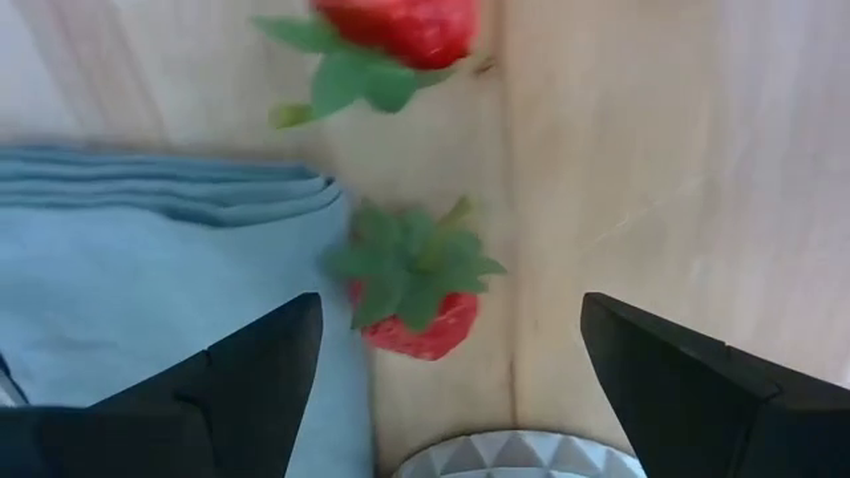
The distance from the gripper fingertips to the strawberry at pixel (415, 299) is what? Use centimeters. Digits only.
1.5
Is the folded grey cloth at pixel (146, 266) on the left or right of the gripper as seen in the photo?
left
